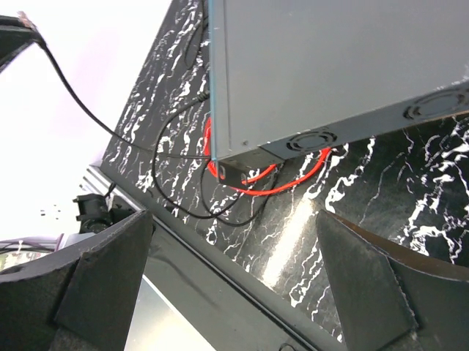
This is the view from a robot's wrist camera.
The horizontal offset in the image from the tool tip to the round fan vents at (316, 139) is 5.9 centimeters to the right.
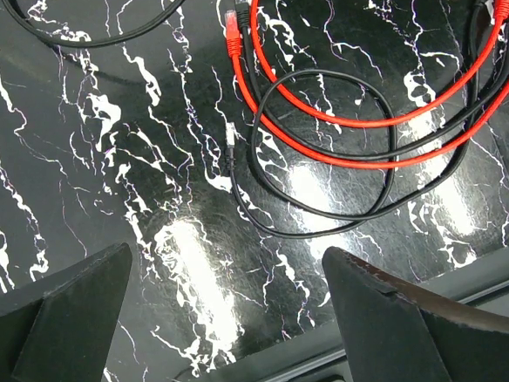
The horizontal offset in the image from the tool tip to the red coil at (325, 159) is 9.3 centimeters to the right.
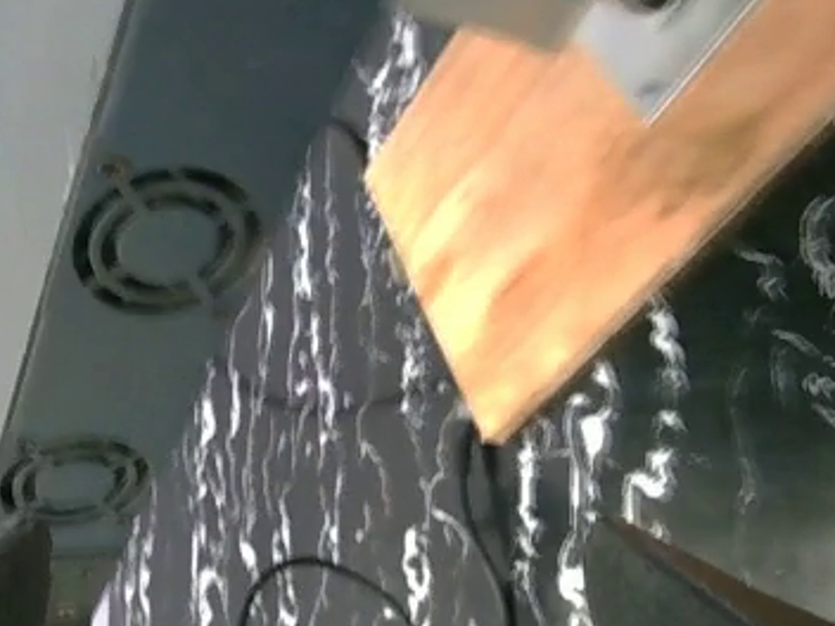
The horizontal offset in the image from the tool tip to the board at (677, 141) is 16.1 centimeters to the right.
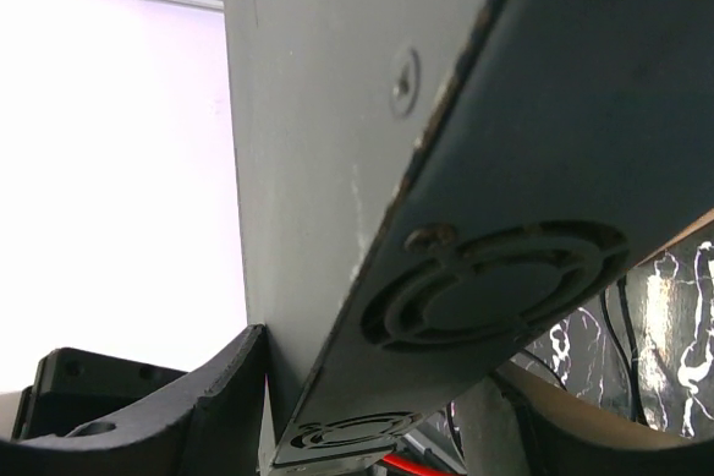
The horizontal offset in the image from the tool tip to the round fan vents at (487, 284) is 1.7 centimeters to the right.
